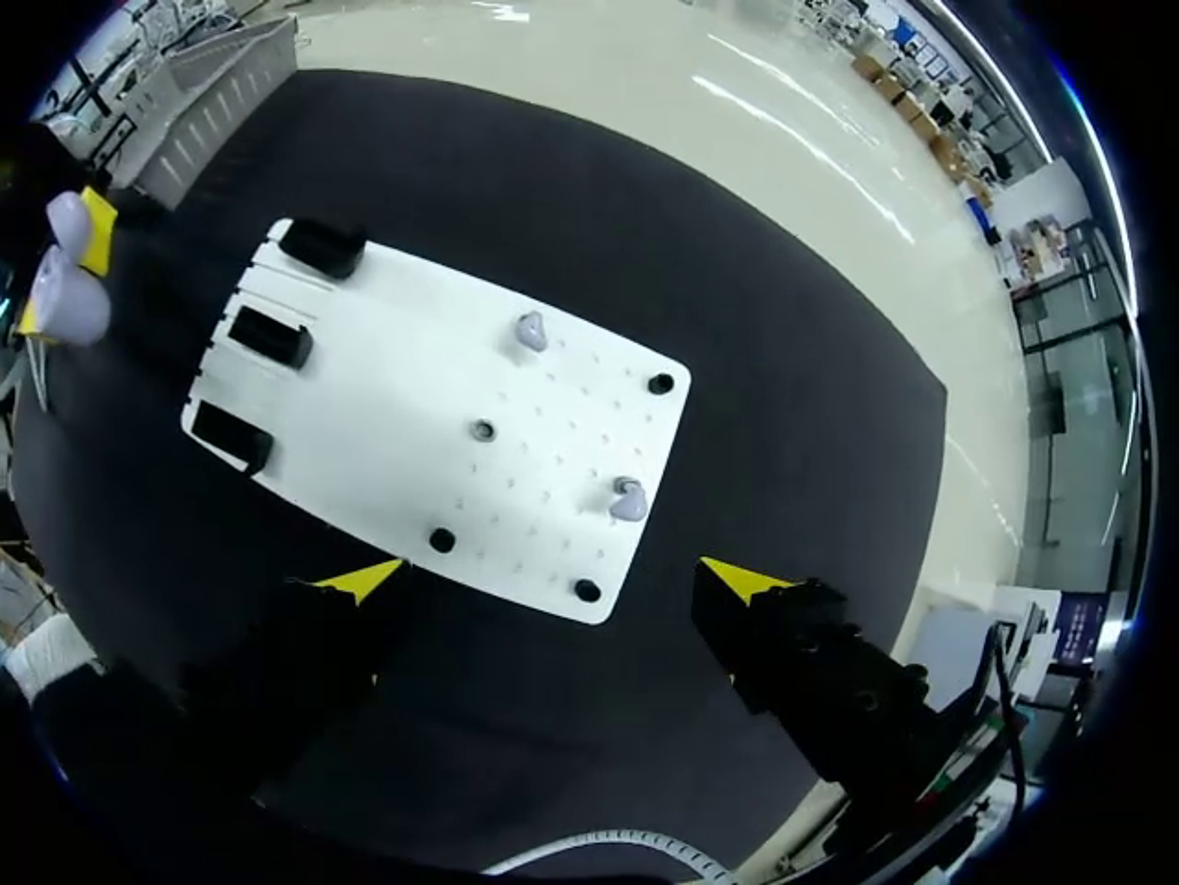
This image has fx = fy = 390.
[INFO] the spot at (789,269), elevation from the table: 0 millimetres
